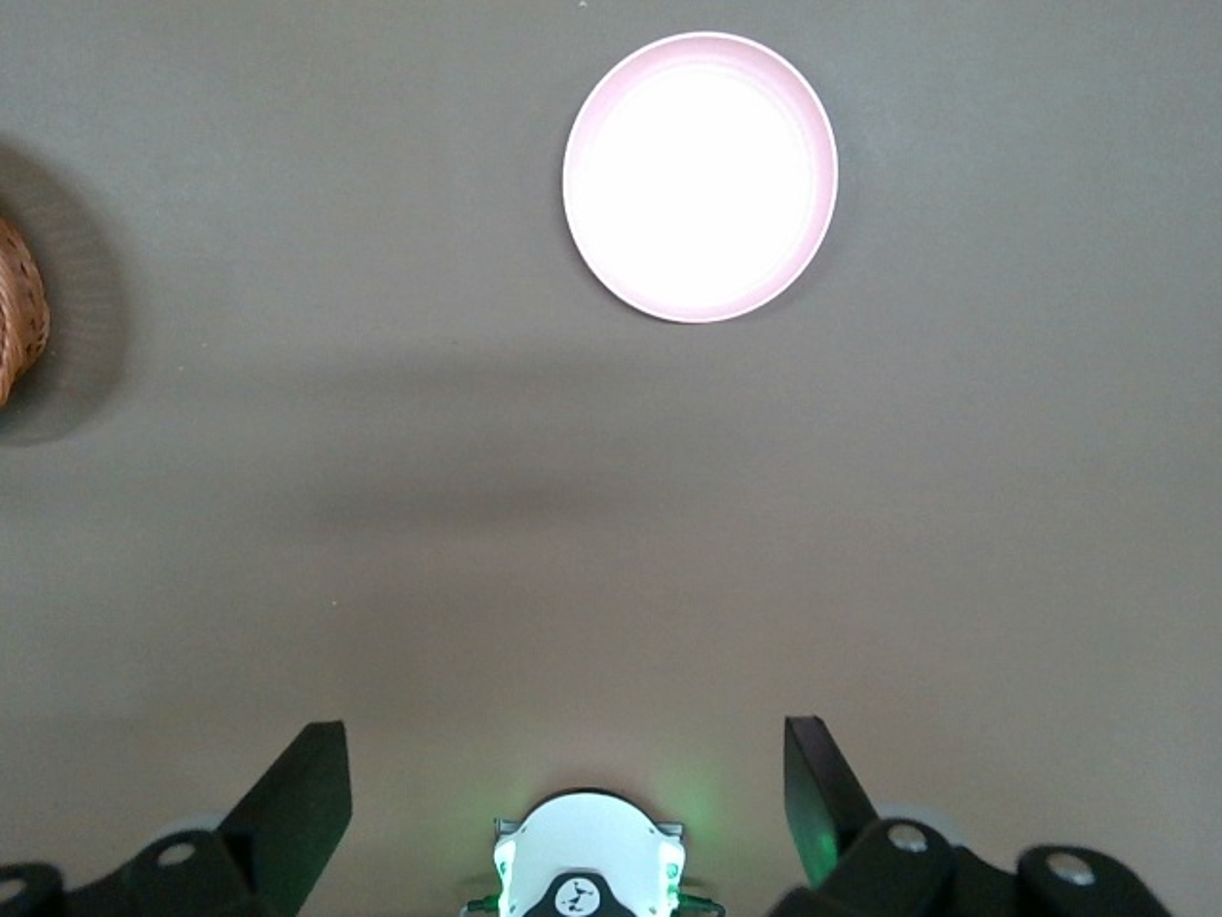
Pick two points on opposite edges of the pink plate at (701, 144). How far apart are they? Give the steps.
Physical span ≈ 19.6 cm
Edges: (564, 177), (837, 177)
Apparent span = 837 − 564 = 273 px
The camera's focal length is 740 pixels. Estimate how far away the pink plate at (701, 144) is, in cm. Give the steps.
Depth = focal length × physical span ÷ apparent span = 740 × 19.6 ÷ 273 = 53.1 cm
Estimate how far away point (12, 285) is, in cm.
53.0
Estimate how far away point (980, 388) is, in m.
0.583
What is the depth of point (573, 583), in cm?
64.7
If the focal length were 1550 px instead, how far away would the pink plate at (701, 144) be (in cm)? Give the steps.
Depth = focal length × physical span ÷ apparent span = 1550 × 19.6 ÷ 273 = 111.3 cm
